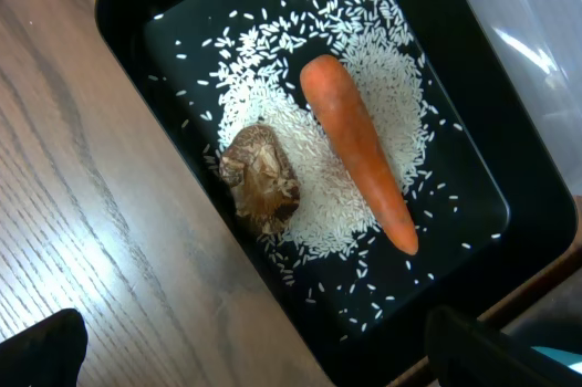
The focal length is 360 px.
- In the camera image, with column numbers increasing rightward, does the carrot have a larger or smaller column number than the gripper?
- larger
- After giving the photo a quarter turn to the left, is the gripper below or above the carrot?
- below
